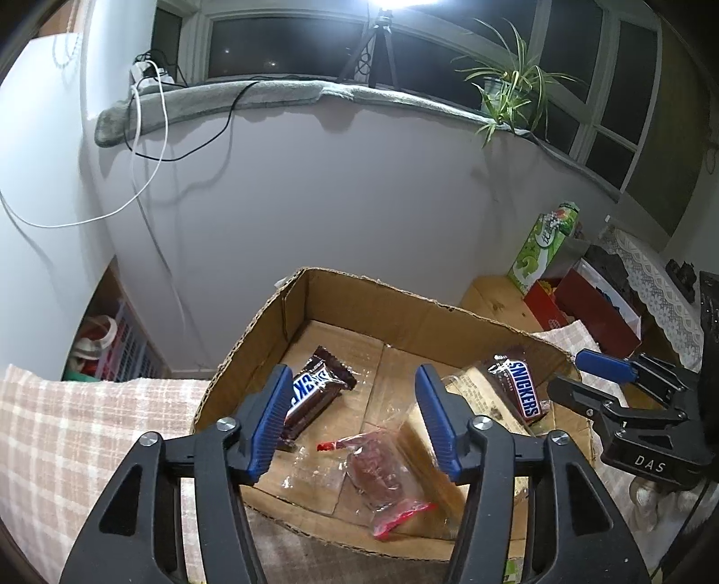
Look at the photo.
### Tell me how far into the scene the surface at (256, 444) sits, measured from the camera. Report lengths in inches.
2.7 inches from the camera.

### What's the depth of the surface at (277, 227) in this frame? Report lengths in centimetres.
51.9 centimetres or so.

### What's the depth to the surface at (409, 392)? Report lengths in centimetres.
21.2 centimetres.

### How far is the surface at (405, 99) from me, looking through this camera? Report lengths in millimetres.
It's roughly 384 millimetres from the lens.

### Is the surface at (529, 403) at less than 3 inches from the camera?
no

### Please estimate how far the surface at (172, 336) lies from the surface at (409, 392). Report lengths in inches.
Best guess: 28.2 inches.

